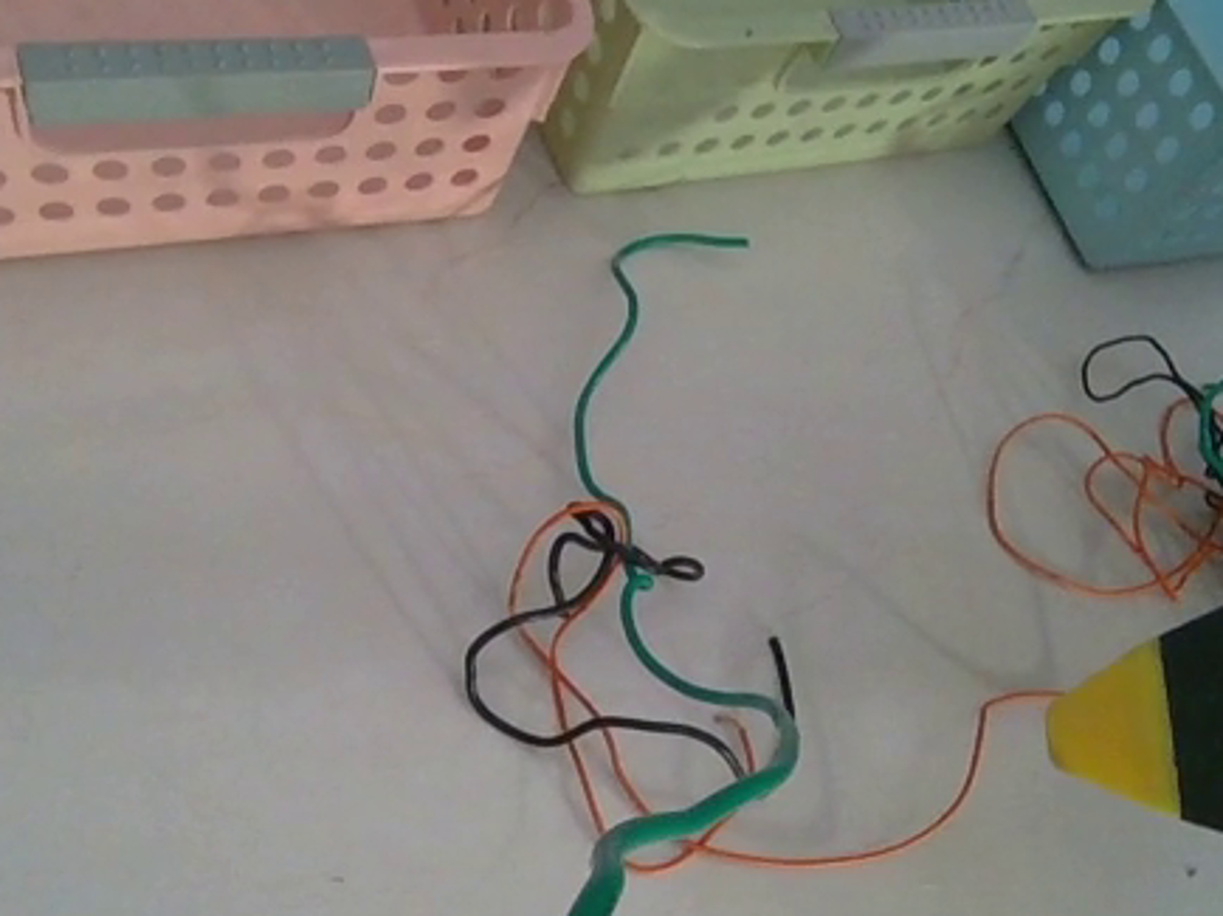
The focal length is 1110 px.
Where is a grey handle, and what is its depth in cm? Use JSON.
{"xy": [131, 80], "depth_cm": 24.4}
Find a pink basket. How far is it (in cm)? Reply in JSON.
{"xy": [280, 66], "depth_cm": 25.7}
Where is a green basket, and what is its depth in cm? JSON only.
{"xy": [776, 32], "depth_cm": 31.3}
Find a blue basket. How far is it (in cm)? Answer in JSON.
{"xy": [1176, 108], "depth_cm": 37.9}
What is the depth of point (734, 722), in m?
0.320
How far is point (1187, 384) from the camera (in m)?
0.421
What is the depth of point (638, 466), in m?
0.344
